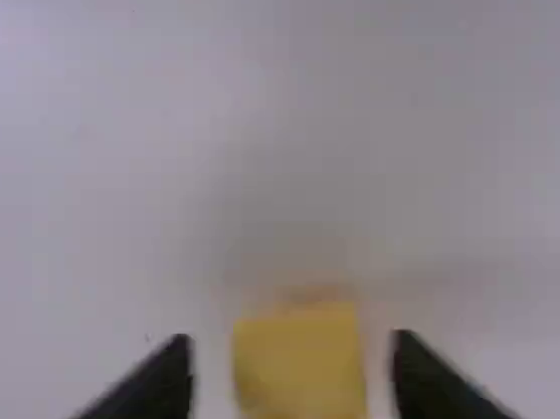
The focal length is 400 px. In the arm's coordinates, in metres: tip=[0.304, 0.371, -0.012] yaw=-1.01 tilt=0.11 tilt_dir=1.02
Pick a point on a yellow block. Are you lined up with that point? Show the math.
Yellow block: at (300, 361)
Spot straight below the gripper: (293, 354)
Error right in the image ~ 0.002 m
Error up in the image ~ 0.003 m
Image right, in the arm's axes = (cos(yaw), sin(yaw)) = (cos(-1.01), sin(-1.01)) = (0.532, -0.847)
Image up, in the arm's axes = (-sin(yaw), cos(yaw)) = (0.847, 0.532)
Move = error right * image right + error up * image up = 0.002 * (0.532, -0.847) + 0.003 * (0.847, 0.532) = (0.004, 0.000) m
Target = tip + move = (0.304, 0.371) + (0.004, 0.000) = (0.308, 0.371) m
Distance to move = sqrt(0.004**2 + 0.000**2) = 0.004 m
Lined up (within 0.02 m)? 0.004 < 0.02, so yes
